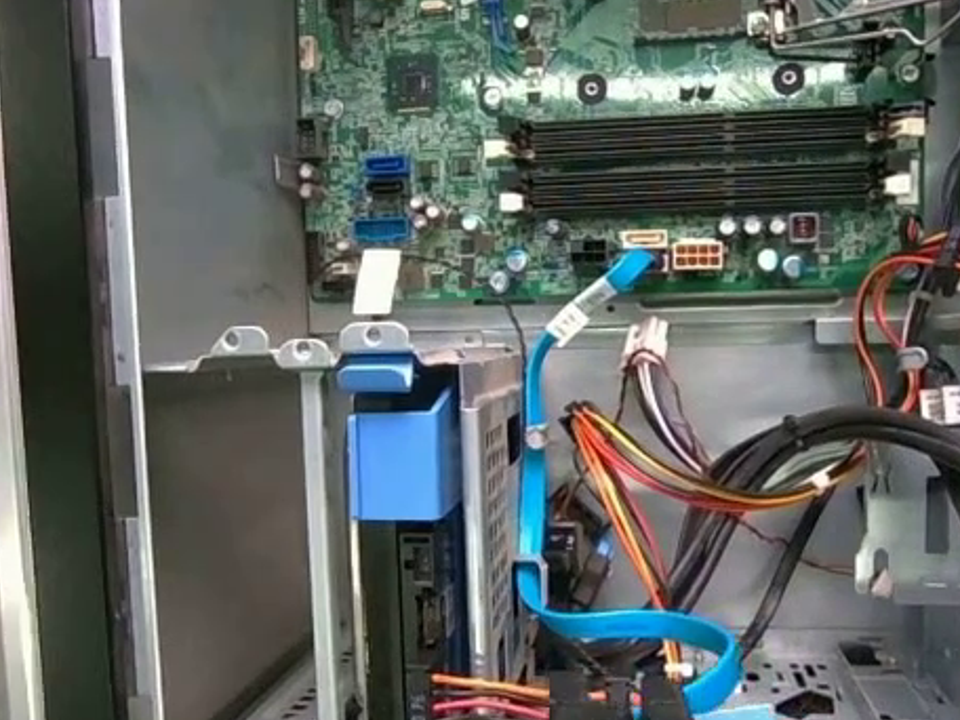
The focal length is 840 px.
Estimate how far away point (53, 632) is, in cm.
19.7
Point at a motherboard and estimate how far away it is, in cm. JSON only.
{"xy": [546, 87], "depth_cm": 32.8}
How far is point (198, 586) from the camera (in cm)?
26.0
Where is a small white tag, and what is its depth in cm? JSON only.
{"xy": [377, 274], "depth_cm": 28.3}
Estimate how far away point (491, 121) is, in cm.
33.2
